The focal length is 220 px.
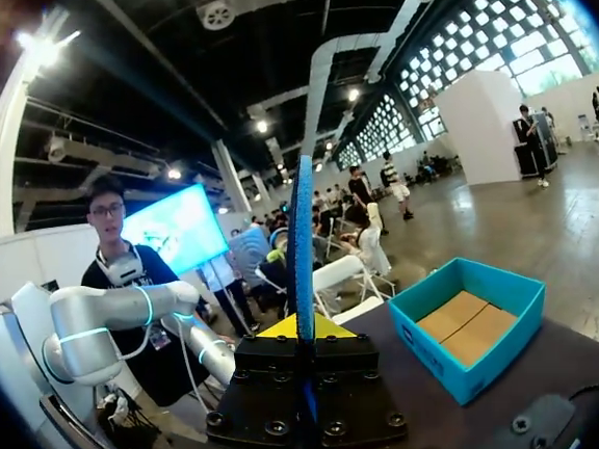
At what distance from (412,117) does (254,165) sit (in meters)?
5.459

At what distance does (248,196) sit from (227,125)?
241.1 centimetres

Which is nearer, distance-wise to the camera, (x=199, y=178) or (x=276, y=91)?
(x=276, y=91)

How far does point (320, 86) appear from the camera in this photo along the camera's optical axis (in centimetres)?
516.2

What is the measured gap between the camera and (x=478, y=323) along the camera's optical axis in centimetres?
41.4

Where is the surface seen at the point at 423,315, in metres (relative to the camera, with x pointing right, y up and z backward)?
(0.410, -0.299, -0.595)

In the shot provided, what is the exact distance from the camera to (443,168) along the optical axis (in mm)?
5903

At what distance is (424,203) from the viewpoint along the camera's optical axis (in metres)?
5.167

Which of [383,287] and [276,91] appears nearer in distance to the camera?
[383,287]

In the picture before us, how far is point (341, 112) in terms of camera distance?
6.765m

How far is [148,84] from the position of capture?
9.383 feet

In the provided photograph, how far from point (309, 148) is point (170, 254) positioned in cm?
630.0

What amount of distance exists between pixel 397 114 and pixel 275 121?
4048 mm

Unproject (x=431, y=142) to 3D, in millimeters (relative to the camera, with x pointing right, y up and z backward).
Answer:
(4203, 2695, -5798)

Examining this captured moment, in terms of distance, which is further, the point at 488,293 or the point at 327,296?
the point at 327,296

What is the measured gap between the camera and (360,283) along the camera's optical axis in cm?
208.1

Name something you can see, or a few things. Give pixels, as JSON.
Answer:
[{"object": "insole", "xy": [303, 248]}]

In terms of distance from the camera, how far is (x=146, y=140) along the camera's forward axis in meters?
4.152
